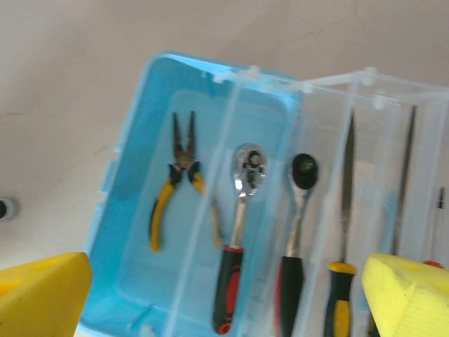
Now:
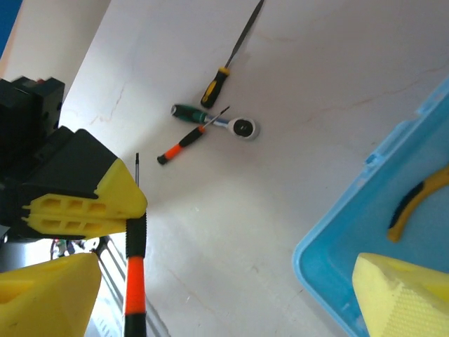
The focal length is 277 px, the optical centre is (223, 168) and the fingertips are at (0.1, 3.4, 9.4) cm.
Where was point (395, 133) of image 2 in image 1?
[105, 174]
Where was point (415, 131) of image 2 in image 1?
[120, 166]
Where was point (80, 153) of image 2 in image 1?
out of view
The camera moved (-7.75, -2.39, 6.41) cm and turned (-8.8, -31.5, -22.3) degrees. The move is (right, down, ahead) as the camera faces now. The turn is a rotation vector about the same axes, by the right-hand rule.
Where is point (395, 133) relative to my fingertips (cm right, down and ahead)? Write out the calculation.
Match in image 1: (105, 174)
Lens distortion: small
Corrected for the turn = (105, 174) rotated by (8.8, 31.5, 22.3) degrees = (275, 118)
Shift in x = 275 - 395 = -120 px
Pixels from centre = 275 - 223 = 52 px
Depth = (focal length * move right - pixels from centre * move ahead) / shift = (277 * (-7.75) - 52 * 6.41) / (-120) = (-2146.75 - 333.32) / (-120) = -2480.07 / (-120) = 20.7 cm
Right of the camera = (x - centre x) * depth / focal length = (395 - 223) * 20.7 / 277 = 12.9 cm
Down from the camera = (y - centre y) * depth / focal length = (133 - 168) * 20.7 / 277 = -2.6 cm
From the fingertips = (right, down, depth) - fingertips = (12.9, -2.6, 20.7) - (0.1, 3.4, 9.4) = (12.8, -6.0, 11.3) cm
Would closing now pinch that exact spot? no
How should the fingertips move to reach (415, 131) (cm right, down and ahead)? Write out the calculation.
Match in image 1: (120, 166)
Lens distortion: small
Corrected for the turn = (120, 166) rotated by (8.8, 31.5, 22.3) degrees = (290, 115)
Shift in x = 290 - 415 = -125 px
Pixels from centre = 290 - 223 = 67 px
Depth = (focal length * move right - pixels from centre * move ahead) / shift = (277 * (-7.75) - 67 * 6.41) / (-125) = (-2146.75 - 429.47) / (-125) = -2576.22 / (-125) = 20.6 cm
Right of the camera ~ 14.5 cm
Down from the camera ~ -2.8 cm
From the fingertips = (right, down, depth) - fingertips = (14.5, -2.8, 20.6) - (0.1, 3.4, 9.4) = (14.4, -6.2, 11.2) cm
Would closing now pinch that exact spot? no
